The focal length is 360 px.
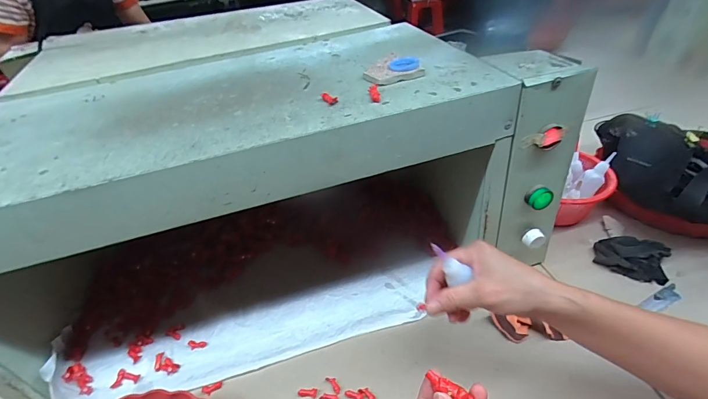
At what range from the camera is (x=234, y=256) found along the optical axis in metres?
0.562

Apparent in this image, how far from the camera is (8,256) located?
0.979 feet

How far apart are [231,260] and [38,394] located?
0.257 meters

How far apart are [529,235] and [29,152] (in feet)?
1.804

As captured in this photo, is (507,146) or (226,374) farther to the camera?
(226,374)

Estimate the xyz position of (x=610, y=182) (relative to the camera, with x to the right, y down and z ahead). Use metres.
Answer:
(0.390, -0.026, 0.554)

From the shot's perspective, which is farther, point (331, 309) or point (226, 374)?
point (331, 309)

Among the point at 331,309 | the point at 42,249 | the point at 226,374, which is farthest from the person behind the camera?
the point at 331,309

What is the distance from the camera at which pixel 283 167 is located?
0.326 metres

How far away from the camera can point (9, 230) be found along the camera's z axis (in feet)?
0.943

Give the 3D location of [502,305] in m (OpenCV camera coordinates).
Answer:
(0.135, 0.096, 0.331)

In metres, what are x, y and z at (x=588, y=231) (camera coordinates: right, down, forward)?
(0.366, 0.049, 0.569)

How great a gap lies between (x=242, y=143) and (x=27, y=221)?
0.581 feet

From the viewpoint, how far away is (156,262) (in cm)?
56.8

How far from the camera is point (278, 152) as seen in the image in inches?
12.43

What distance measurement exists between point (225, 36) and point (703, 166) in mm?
726

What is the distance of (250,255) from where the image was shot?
0.564 m

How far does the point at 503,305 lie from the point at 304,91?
0.937 ft

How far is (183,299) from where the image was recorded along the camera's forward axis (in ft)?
1.728

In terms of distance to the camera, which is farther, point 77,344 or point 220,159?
point 77,344

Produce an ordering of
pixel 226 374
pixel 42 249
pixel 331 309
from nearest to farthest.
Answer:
1. pixel 42 249
2. pixel 226 374
3. pixel 331 309

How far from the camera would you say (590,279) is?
501 millimetres

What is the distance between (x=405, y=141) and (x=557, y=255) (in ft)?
1.152
